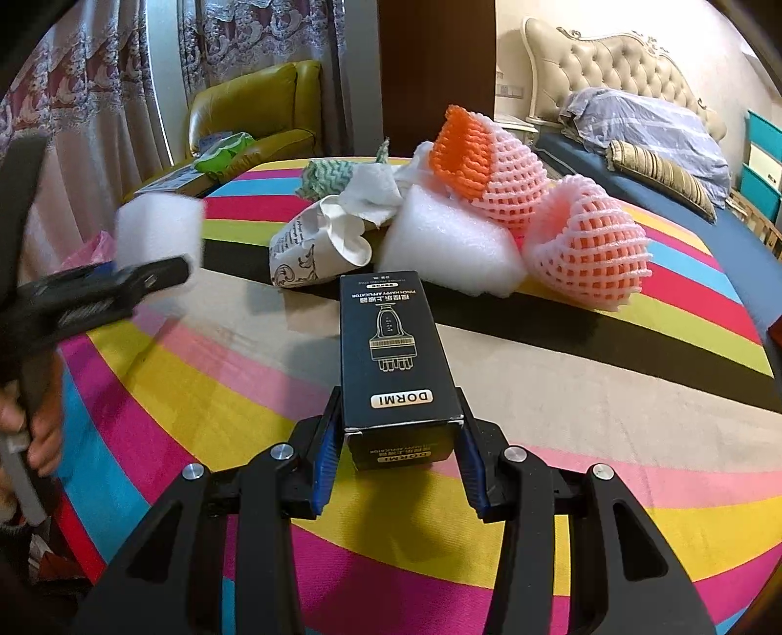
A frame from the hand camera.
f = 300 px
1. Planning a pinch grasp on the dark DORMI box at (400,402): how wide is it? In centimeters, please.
approx. 3.7 cm
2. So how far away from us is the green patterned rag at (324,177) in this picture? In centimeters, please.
approx. 19.6 cm
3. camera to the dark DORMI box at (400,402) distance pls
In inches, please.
approx. 3.7 in
